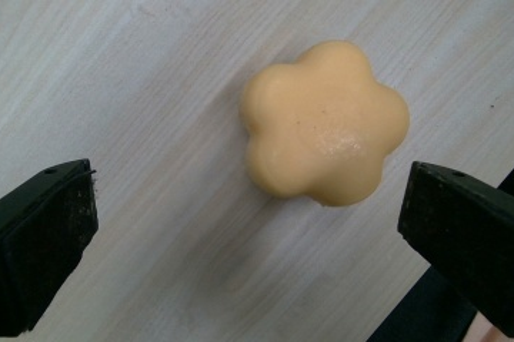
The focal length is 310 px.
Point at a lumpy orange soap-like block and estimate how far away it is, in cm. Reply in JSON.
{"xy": [326, 118], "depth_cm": 11.0}
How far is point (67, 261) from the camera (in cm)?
7.5
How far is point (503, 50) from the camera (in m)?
0.15
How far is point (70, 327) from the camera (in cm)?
14.2
